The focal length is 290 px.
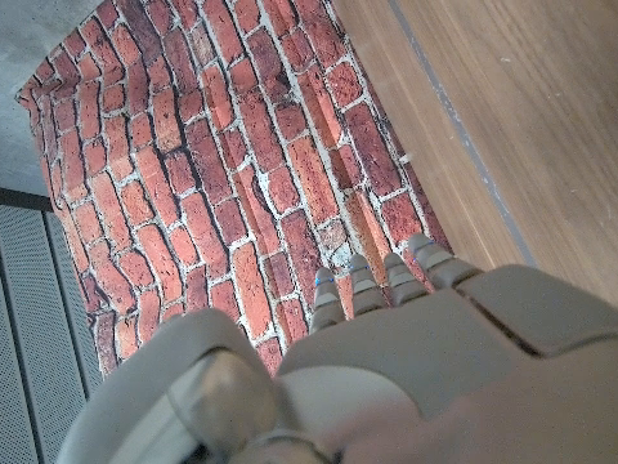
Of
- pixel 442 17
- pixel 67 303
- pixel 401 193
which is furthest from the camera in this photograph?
pixel 67 303

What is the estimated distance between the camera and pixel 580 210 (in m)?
0.159

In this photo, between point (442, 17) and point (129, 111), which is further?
point (129, 111)

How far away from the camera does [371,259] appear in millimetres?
545

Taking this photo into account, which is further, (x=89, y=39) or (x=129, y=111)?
(x=89, y=39)

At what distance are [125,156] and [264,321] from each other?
19.55 inches

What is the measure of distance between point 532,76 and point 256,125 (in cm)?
57.1

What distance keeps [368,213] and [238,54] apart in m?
0.481

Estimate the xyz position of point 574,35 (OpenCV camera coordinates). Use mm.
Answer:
(119, -80, 121)

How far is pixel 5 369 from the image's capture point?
45.33 inches

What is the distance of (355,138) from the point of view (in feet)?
1.922

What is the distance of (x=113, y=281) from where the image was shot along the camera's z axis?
732 millimetres

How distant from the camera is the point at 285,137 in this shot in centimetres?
63.1

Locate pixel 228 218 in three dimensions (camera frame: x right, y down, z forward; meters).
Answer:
(-0.176, -0.027, 0.656)

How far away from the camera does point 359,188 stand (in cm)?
57.4

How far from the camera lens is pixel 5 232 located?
4.366 ft

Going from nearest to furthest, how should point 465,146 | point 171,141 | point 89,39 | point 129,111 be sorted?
1. point 465,146
2. point 171,141
3. point 129,111
4. point 89,39

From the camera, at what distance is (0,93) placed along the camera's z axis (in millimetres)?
1040

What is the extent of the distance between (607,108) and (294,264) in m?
0.514

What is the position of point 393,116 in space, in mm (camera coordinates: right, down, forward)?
(153, -190, 508)

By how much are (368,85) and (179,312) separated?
0.611 meters

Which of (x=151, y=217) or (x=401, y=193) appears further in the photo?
(x=151, y=217)

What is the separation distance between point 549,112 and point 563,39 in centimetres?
3.8
